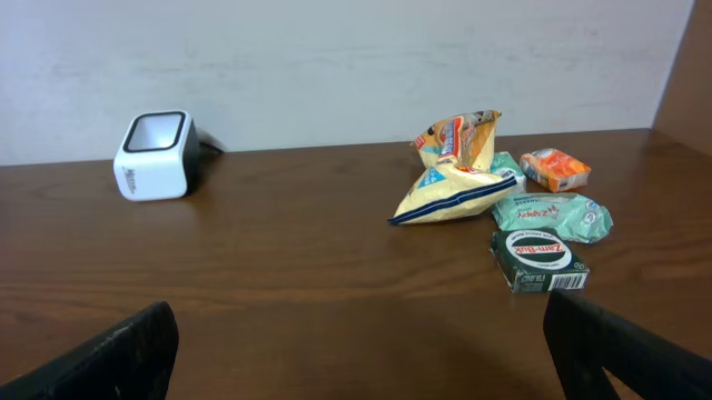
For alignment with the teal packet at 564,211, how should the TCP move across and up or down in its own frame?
22.1 cm right / 9.8 cm down

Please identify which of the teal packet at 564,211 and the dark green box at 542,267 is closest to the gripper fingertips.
dark green box

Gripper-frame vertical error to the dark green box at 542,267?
11.2 cm down

